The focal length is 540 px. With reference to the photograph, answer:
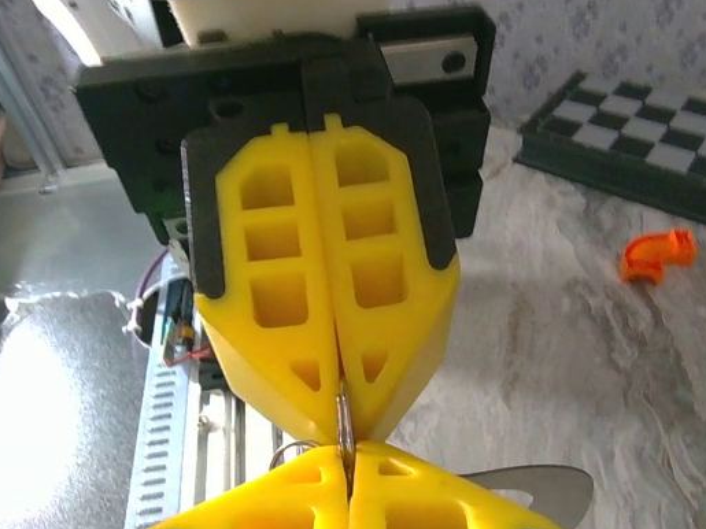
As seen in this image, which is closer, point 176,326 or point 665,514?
point 665,514

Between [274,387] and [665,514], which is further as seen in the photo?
[665,514]

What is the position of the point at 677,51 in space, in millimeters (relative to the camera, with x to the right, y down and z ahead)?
(457, -300, 758)

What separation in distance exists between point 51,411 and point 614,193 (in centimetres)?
60.0

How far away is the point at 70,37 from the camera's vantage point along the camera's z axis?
0.41 metres

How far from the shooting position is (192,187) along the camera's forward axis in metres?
0.11

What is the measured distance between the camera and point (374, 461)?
0.08 m

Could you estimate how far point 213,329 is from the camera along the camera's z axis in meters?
0.10

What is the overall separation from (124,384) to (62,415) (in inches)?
2.13

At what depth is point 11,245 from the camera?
1.991 feet

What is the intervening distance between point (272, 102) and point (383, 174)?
0.03 meters

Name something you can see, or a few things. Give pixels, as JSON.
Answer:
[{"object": "keyring", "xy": [292, 451]}]

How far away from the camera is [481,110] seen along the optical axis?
5.88 inches

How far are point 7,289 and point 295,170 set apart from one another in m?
0.57

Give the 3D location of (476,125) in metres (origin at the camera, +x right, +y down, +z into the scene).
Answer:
(0.034, -0.038, 0.148)

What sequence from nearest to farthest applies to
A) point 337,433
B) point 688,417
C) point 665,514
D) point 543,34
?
point 337,433
point 665,514
point 688,417
point 543,34

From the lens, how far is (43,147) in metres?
0.69

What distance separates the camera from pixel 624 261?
505 millimetres
